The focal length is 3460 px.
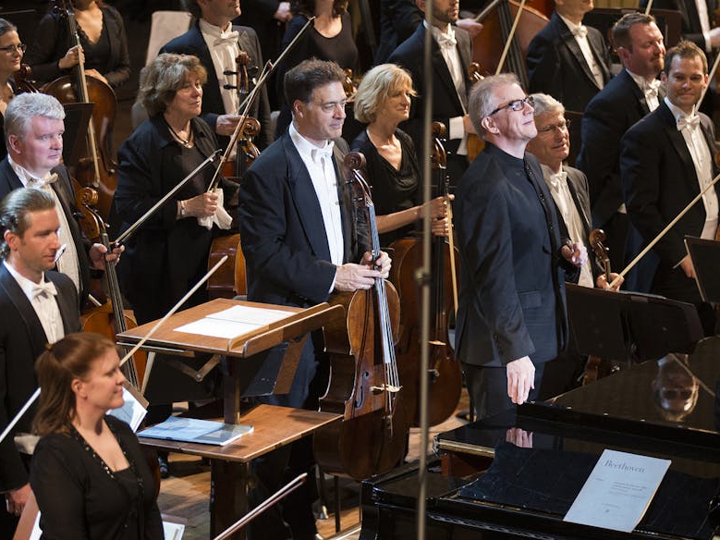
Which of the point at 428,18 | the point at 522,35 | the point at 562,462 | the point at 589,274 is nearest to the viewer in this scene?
the point at 428,18

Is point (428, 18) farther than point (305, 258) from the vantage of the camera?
No

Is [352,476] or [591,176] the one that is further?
[591,176]

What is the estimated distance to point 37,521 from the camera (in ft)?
23.9

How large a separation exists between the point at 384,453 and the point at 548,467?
8.35 ft

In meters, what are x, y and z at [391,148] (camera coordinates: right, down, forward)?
(0.10, -0.39, 11.02)

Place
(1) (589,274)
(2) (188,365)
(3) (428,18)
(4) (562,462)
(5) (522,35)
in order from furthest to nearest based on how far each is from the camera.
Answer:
1. (5) (522,35)
2. (1) (589,274)
3. (2) (188,365)
4. (4) (562,462)
5. (3) (428,18)

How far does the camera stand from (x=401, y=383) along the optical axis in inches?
400

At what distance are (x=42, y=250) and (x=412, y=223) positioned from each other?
9.97ft

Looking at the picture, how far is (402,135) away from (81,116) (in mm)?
1094

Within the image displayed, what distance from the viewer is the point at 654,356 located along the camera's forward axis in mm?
10036

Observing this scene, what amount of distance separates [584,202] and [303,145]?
1.31 metres

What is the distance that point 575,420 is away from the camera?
7.78 meters

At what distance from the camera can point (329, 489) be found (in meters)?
10.9

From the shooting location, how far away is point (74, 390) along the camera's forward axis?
705 centimetres

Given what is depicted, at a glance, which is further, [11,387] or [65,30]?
[65,30]

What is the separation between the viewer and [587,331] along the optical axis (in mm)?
10315

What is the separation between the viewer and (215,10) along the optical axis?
12215 mm

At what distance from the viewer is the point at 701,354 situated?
8972 millimetres

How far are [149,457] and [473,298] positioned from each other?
66.0 inches

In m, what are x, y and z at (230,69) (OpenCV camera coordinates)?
(-0.46, -0.71, 12.25)

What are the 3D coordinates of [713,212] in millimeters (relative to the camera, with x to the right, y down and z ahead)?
(1196, -196, 11699)

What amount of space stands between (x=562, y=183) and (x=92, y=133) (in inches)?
88.9
